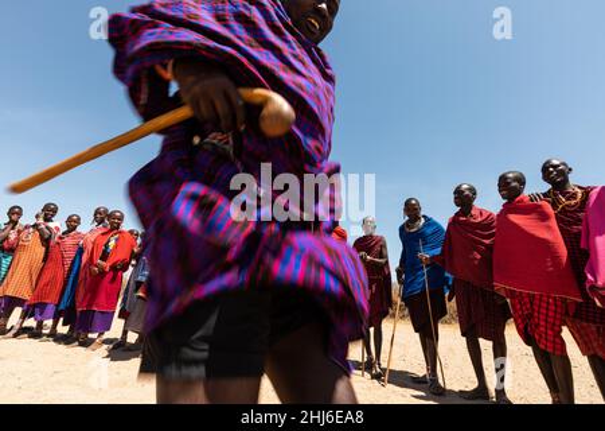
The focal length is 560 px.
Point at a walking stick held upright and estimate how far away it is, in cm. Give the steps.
Location: (432, 317)
Endpoints: (420, 240), (444, 388)
Size in the image = √((444 - 420)² + (388 - 240)²) = 150 px
True size ≈ 123.5 cm
Distance from the camera = focal length × true size / size in the image = 560 × 123.5 / 150 = 461.1 cm
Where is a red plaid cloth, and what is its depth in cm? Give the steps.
Location: (539, 319)
Endpoints: (516, 291), (566, 353)
Size in the image = √((566 - 516)² + (353 - 291)²) = 80 px
True size ≈ 51.3 cm
Distance from the camera = focal length × true size / size in the image = 560 × 51.3 / 80 = 359.1 cm
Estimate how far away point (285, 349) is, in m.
1.614
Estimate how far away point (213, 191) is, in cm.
153.3
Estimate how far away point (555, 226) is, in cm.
371.5
